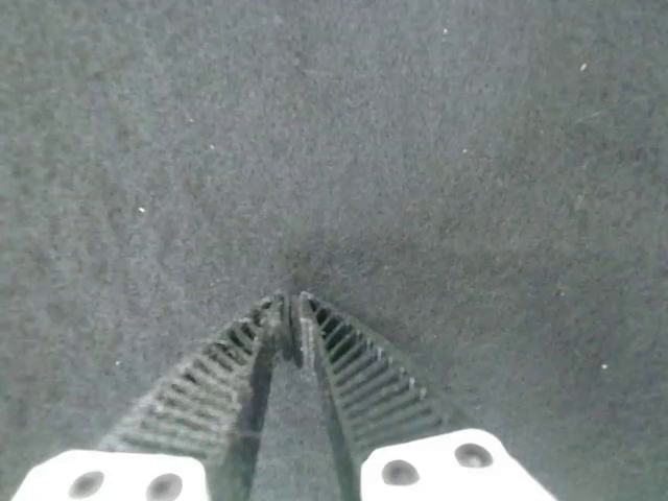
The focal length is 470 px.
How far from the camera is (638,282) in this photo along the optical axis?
0.131m

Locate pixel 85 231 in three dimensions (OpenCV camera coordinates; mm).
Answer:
(-65, -3, 127)

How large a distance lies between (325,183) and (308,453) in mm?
78

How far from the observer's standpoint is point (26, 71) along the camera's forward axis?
119mm

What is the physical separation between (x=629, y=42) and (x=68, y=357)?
0.171 meters

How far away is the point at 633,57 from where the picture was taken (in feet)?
0.395

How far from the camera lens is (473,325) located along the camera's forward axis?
0.132m

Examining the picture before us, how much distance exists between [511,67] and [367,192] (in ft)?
0.157

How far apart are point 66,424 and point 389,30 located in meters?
0.140

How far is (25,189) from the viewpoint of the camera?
124 mm

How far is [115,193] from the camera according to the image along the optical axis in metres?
0.125

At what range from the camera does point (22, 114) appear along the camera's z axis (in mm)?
121

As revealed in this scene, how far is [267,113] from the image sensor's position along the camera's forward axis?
0.122m

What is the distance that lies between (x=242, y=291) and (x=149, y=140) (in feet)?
0.152

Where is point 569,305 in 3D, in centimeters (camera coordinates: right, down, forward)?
(6.7, 1.7, 13.2)

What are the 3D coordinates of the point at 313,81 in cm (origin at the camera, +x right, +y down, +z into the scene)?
(-0.4, -4.1, 12.0)

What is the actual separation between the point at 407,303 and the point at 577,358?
0.168 feet

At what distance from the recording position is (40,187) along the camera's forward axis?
0.124 m
